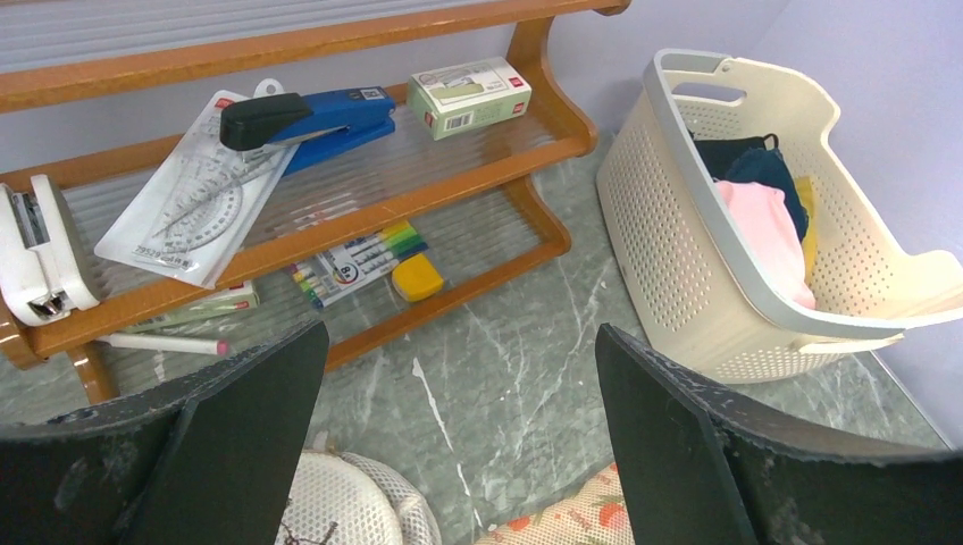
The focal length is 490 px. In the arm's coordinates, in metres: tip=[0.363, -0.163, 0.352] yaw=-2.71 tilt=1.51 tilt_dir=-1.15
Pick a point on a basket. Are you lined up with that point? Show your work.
Basket: pixel (720, 323)
Where the gripper would land if lowered vertically: (392, 500)
Gap right in the image ≈ 0.290 m
Gap up in the image ≈ 0.165 m
Image right, in the arm's axes = (cos(yaw), sin(yaw)) = (cos(-2.71), sin(-2.71)) = (-0.908, -0.418)
Image up, in the arm's axes = (-sin(yaw), cos(yaw)) = (0.418, -0.908)
Move = gap right × image right + gap up × image up = 0.290 × (-0.908, -0.418) + 0.165 × (0.418, -0.908) = (-0.194, -0.271) m
New position = tip + move = (0.363, -0.163) + (-0.194, -0.271) = (0.169, -0.434) m
Length of the move = √((-0.194)² + (-0.271)²) = 0.333 m
Lined up (within 0.02 m)? 0.333 ≥ 0.02, so no
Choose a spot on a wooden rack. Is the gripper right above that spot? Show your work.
Wooden rack: pixel (38, 87)
Where the gripper would land if lowered vertically: (392, 500)
Gap right in the image ≈ -0.195 m
Gap up in the image ≈ 0.125 m
Image right, in the arm's axes = (cos(yaw), sin(yaw)) = (cos(-2.71), sin(-2.71)) = (-0.908, -0.418)
Image up, in the arm's axes = (-sin(yaw), cos(yaw)) = (0.418, -0.908)
Move = gap right × image right + gap up × image up = -0.195 × (-0.908, -0.418) + 0.125 × (0.418, -0.908) = (0.229, -0.032) m
New position = tip + move = (0.363, -0.163) + (0.229, -0.032) = (0.592, -0.195) m
Length of the move = √(0.229² + (-0.032)²) = 0.231 m
Lined up (within 0.02 m)? 0.231 ≥ 0.02, so no
